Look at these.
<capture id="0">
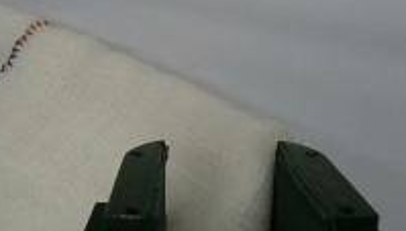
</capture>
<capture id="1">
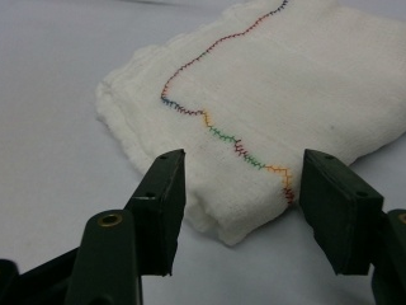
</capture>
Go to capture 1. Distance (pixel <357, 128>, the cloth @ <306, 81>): 32 millimeters.
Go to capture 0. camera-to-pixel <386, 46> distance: 143 millimeters.
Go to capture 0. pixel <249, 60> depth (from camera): 148 millimeters.
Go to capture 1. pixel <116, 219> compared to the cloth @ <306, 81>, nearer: Pixel <116, 219>.
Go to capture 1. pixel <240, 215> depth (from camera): 100 millimeters.
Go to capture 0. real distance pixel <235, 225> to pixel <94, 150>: 41 millimeters.
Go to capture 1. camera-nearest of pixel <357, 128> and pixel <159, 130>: Pixel <357, 128>.
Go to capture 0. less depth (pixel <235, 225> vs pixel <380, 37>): Pixel <235, 225>.
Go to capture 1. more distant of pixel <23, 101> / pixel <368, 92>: Pixel <23, 101>.
